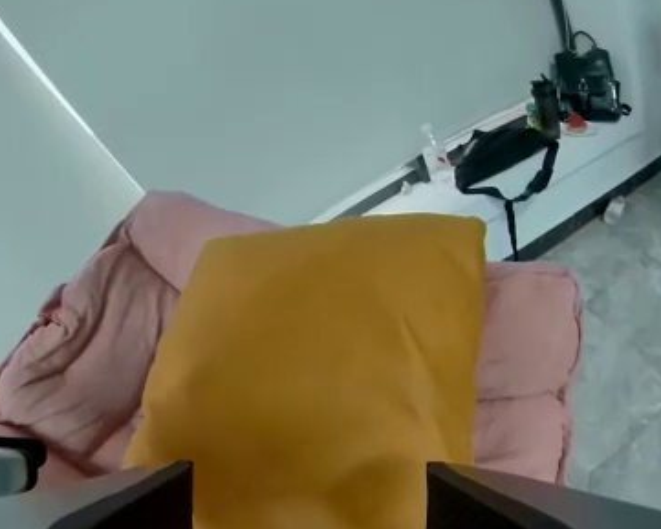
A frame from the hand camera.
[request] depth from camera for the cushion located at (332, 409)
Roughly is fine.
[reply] About 0.17 metres.
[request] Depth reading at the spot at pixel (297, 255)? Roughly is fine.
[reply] About 0.29 metres.
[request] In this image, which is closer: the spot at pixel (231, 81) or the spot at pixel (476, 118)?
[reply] The spot at pixel (231, 81).
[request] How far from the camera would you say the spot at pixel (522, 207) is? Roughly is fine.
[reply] About 0.83 metres.
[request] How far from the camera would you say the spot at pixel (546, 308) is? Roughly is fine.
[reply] About 0.24 metres.
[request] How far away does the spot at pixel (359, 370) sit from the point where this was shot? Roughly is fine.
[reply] About 0.19 metres.
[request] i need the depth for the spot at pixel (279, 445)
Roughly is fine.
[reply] About 0.16 metres.
